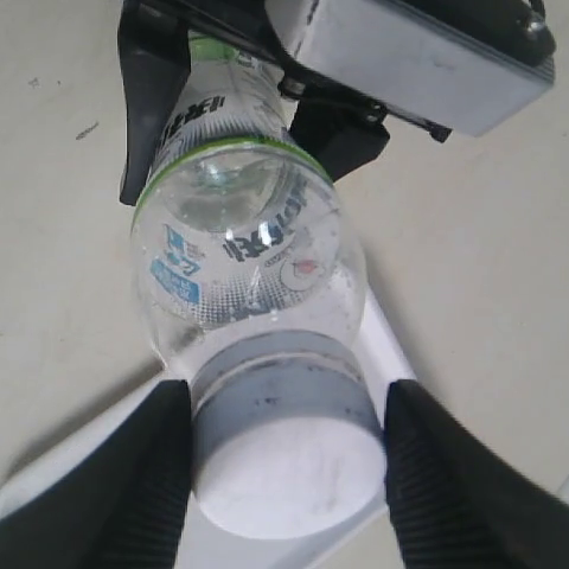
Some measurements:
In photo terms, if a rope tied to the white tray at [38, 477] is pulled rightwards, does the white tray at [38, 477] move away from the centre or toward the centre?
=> Toward the centre
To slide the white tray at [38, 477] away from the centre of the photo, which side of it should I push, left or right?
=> Right
